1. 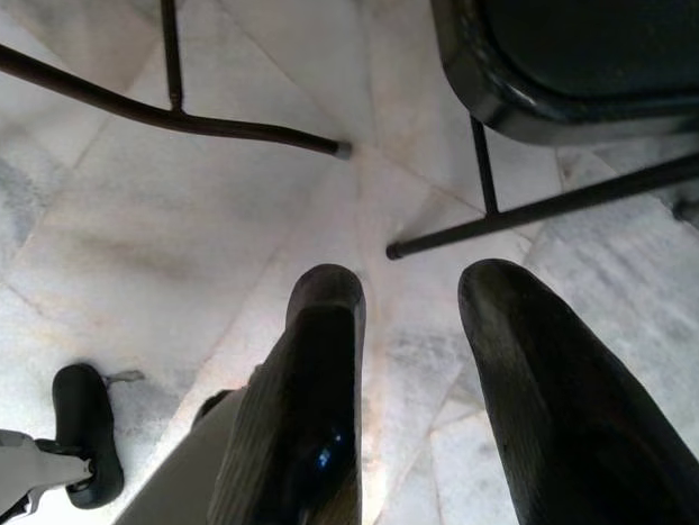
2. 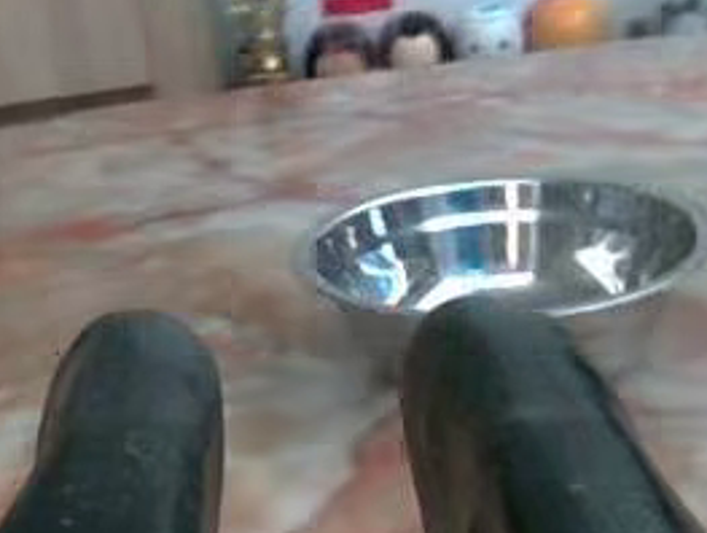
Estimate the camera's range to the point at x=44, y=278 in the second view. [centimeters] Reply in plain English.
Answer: Roughly 56 centimetres from the viewpoint.
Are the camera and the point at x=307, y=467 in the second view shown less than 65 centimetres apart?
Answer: Yes.
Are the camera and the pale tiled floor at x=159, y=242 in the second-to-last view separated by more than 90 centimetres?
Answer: No.
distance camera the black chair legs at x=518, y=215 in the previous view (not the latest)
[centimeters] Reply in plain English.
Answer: I'd say 45 centimetres.
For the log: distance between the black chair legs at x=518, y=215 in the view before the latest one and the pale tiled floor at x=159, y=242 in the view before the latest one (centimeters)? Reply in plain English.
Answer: Around 47 centimetres, point to point.
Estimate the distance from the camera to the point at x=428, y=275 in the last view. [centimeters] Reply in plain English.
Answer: The depth is 43 centimetres.
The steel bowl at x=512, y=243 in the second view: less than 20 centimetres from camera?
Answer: No.
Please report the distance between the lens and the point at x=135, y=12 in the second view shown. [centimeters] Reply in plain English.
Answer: Roughly 102 centimetres from the viewpoint.
